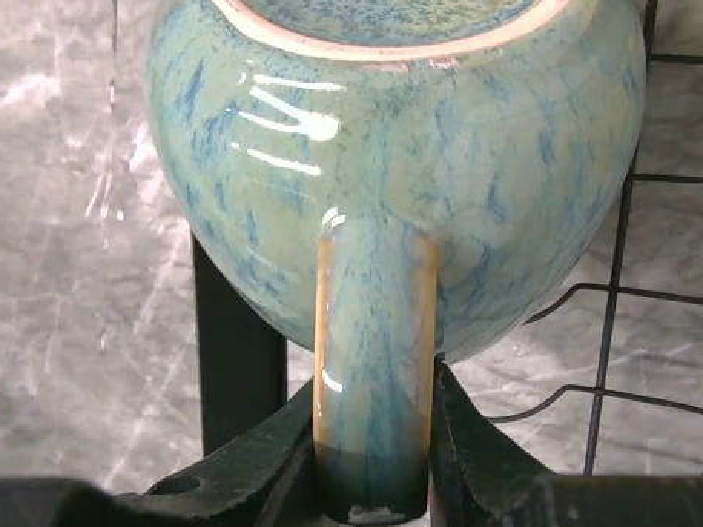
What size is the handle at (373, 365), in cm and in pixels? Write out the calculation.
True size ≈ 5.1 cm
Edges: (366, 524), (380, 212)
Apparent size = √((380 − 366)² + (524 − 212)²) = 312 px
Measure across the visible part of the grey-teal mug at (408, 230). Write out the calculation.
True size ≈ 7.9 cm
Edges: (194, 230), (594, 230)
Apparent size = 594 − 194 = 400 px
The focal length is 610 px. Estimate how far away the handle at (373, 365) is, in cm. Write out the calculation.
Depth = focal length × true size ÷ apparent size = 610 × 5.1 ÷ 312 = 10.0 cm
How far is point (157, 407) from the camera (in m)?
0.31
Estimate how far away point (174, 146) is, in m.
0.12
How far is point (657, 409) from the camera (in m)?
0.22
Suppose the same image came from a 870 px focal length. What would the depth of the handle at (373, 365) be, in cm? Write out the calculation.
Depth = focal length × true size ÷ apparent size = 870 × 5.1 ÷ 312 = 14.2 cm
